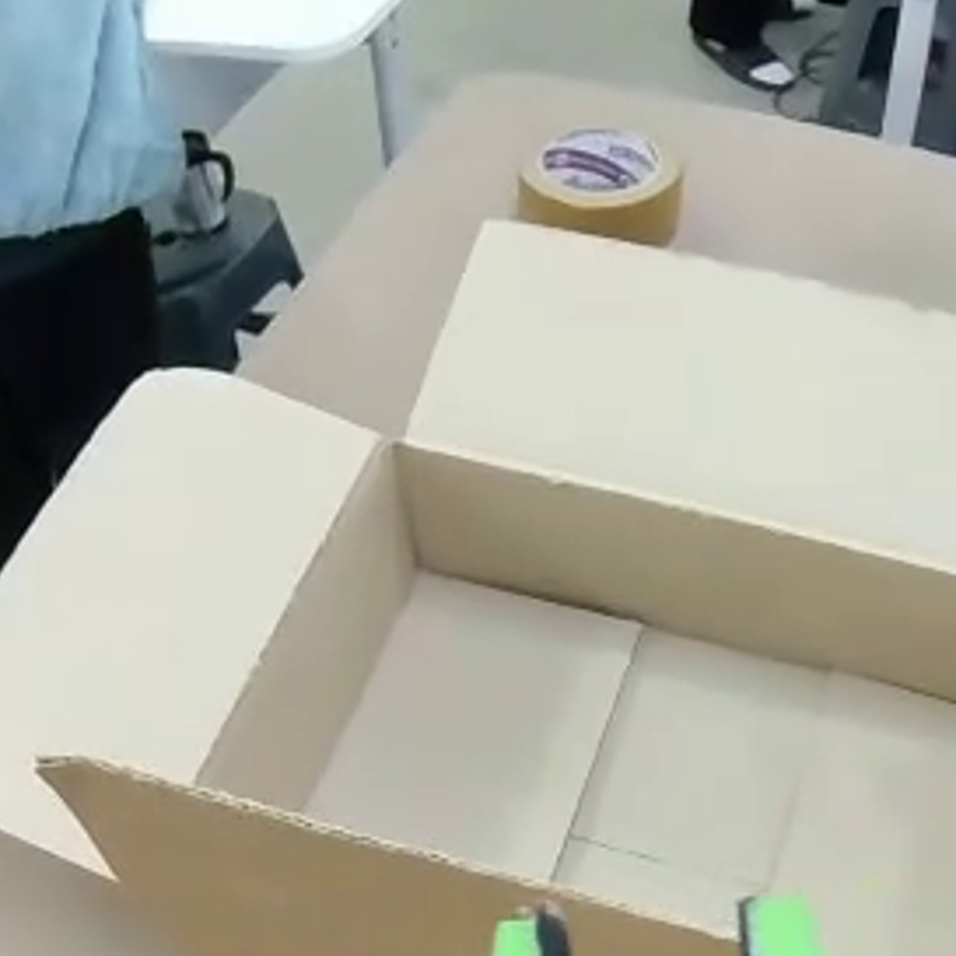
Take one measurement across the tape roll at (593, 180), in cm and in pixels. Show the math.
True size ≈ 10.1 cm
Opposite edges: (525, 168), (680, 195)
Size in the image = √((680 - 525)² + (195 - 168)²) = 157 px
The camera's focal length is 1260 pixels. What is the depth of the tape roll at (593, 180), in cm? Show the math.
Depth = focal length × true size / size in the image = 1260 × 10.1 / 157 = 81.1 cm
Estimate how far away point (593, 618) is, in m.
0.639
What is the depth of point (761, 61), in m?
2.279
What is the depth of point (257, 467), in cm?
52.2
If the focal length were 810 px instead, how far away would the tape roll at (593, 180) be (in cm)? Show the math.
Depth = focal length × true size / size in the image = 810 × 10.1 / 157 = 52.1 cm
